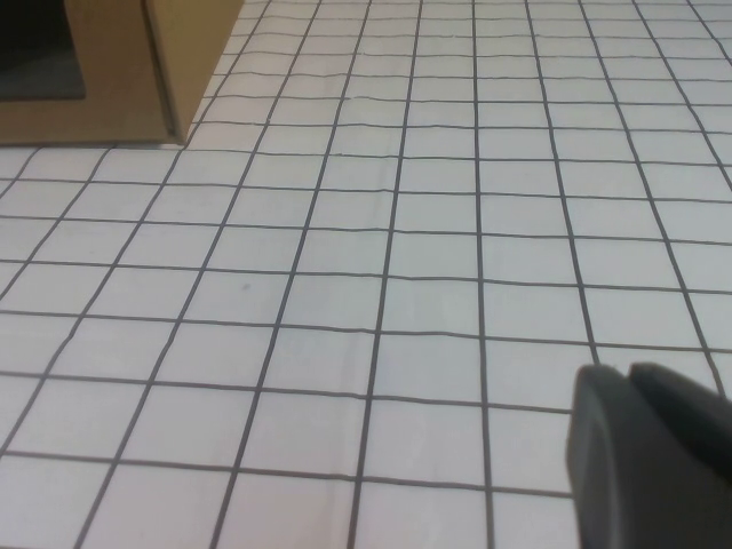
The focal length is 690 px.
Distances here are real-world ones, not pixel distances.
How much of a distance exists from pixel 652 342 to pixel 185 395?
204mm

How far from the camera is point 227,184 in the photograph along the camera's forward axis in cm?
42.1

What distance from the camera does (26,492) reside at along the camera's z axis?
264mm

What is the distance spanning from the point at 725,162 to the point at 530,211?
0.424 feet

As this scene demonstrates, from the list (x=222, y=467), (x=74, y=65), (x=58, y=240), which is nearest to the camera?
(x=222, y=467)

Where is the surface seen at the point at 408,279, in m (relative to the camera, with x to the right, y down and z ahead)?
(0.026, -0.001, 0.346)

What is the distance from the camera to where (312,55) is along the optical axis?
562 mm

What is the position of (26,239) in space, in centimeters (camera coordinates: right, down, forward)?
(-18.3, -2.4, 38.7)

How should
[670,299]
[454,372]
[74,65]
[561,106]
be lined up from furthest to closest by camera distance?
[561,106]
[74,65]
[670,299]
[454,372]

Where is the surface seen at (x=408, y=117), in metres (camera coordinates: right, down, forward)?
(0.036, -0.114, 0.476)

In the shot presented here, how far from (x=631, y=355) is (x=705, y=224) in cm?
11.3

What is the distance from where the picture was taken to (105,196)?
16.42 inches

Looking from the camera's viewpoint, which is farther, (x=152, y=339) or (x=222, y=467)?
(x=152, y=339)

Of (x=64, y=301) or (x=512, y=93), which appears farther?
(x=512, y=93)

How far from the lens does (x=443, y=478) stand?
25.9 centimetres

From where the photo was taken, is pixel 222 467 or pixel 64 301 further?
pixel 64 301

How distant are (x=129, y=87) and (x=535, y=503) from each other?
0.339 m

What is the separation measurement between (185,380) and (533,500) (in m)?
0.152

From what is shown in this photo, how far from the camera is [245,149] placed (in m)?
0.452

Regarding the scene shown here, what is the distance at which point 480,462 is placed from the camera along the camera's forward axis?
26.4cm

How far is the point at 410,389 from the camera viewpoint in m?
0.292

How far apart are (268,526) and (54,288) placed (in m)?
0.182

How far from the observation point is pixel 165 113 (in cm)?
44.3
